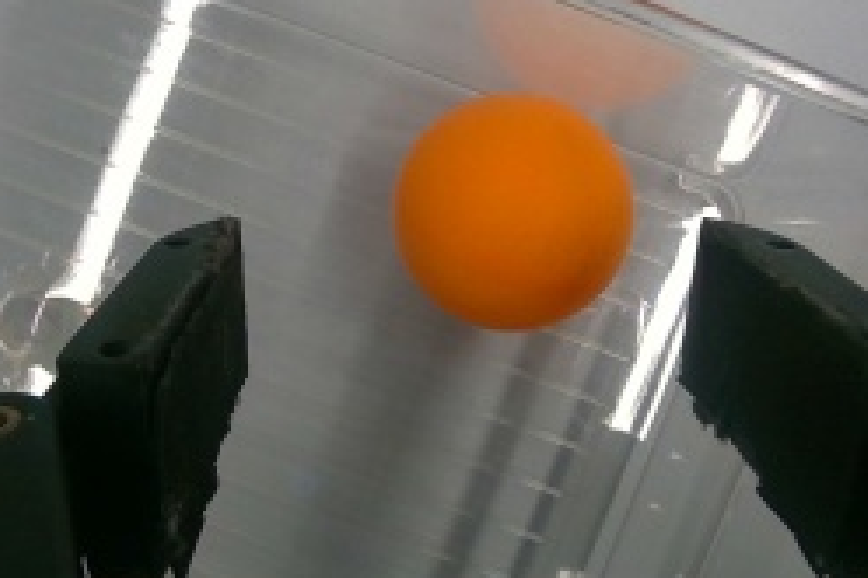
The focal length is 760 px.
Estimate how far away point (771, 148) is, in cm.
15.9
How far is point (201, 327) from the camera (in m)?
0.081
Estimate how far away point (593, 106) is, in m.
0.159
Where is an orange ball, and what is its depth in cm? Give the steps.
Pixel: (509, 215)
Edge pixels: (512, 92), (512, 331)
Span in the image = 331 - 92 = 239 px
Physical span ≈ 4.0 cm
Depth = focal length · physical span / span in the image = 760 · 4.0 / 239 = 12.7 cm
